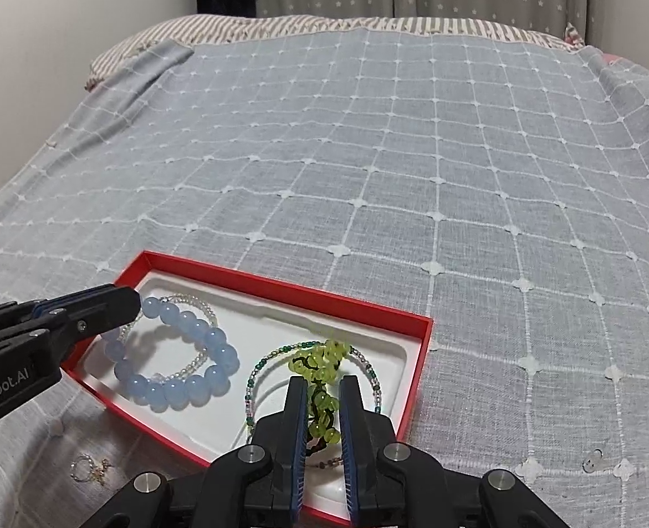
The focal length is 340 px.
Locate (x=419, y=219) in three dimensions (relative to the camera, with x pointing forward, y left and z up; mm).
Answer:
(315, -90, 43)

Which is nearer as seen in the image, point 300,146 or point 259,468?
point 259,468

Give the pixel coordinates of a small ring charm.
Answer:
(88, 467)

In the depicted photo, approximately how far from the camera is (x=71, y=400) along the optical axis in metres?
0.189

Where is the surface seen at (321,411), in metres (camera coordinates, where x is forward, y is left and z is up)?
(0.123, 0.001, -0.057)

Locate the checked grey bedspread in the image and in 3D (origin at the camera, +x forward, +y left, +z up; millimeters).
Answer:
(446, 203), at (335, -126, 65)

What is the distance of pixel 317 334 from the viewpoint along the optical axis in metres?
0.175

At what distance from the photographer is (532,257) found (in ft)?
0.879

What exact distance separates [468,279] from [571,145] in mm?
425

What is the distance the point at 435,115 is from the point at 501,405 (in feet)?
1.652

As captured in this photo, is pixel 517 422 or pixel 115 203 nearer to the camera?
pixel 517 422

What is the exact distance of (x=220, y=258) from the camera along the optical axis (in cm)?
29.1

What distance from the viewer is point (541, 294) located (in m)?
0.236

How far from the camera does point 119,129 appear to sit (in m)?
0.667

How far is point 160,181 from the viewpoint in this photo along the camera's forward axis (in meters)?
0.423

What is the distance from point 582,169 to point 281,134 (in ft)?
1.551

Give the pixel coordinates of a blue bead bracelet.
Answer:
(194, 364)

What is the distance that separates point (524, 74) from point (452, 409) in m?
0.712

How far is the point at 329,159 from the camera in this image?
41.6cm

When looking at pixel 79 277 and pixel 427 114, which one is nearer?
pixel 79 277
